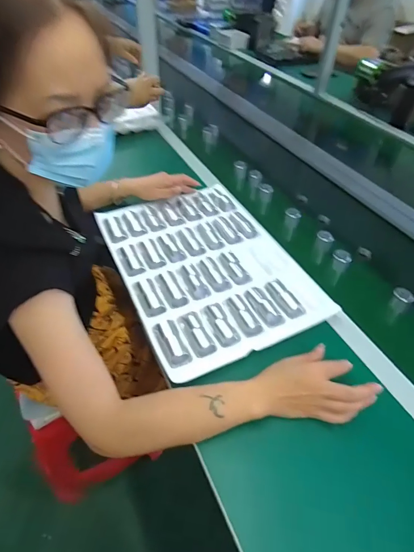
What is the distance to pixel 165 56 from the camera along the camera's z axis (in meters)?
1.846

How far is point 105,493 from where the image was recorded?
1.007m

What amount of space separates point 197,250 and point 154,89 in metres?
0.517

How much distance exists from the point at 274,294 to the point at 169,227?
10.90 inches

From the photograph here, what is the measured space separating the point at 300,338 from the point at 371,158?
3.736 feet

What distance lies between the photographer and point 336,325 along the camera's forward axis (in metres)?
0.609

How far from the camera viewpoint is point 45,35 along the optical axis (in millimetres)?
335

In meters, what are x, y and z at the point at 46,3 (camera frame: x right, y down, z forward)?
(-0.153, -0.260, 0.331)

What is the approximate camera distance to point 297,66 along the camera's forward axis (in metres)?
1.681

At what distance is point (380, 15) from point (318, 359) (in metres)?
1.941

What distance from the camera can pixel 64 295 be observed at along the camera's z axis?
43.9cm

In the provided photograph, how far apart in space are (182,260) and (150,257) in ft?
0.205

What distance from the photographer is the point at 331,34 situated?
1279 mm

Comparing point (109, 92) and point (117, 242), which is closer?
point (109, 92)

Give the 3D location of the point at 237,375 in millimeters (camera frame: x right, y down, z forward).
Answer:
(47, 153, 534)

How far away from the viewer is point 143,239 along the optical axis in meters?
0.717

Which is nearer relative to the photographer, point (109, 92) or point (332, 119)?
point (109, 92)

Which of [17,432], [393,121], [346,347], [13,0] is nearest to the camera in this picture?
[13,0]

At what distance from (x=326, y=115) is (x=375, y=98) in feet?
0.623

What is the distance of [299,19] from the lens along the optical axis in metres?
1.887

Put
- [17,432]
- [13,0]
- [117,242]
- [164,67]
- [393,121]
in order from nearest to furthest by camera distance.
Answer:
1. [13,0]
2. [117,242]
3. [393,121]
4. [17,432]
5. [164,67]

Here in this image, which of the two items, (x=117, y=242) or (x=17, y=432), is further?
(x=17, y=432)

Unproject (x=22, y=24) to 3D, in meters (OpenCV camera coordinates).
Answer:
(-0.173, -0.237, 0.327)
